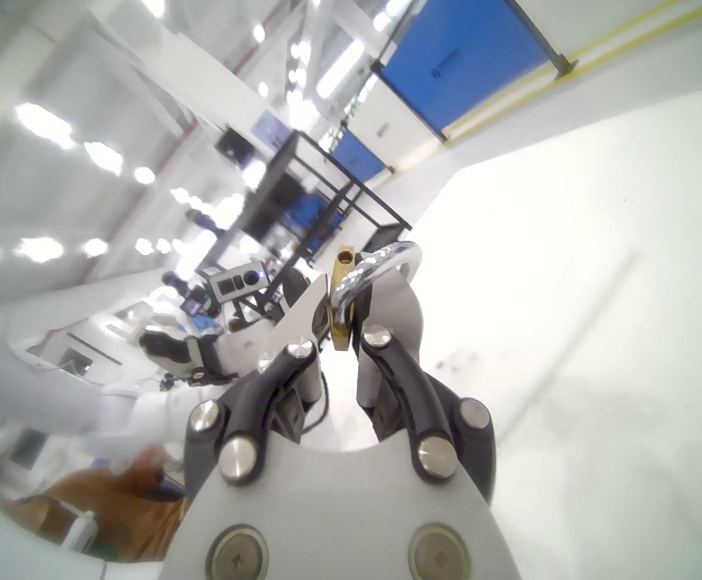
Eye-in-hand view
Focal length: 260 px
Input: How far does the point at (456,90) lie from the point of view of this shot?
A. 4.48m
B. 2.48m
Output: B
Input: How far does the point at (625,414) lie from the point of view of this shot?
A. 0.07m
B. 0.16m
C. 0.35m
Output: B
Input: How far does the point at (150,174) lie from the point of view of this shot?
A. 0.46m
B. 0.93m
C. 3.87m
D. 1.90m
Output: C
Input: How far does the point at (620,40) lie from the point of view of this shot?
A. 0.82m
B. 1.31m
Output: B
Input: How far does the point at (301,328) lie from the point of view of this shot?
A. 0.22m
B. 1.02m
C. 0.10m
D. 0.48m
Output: C
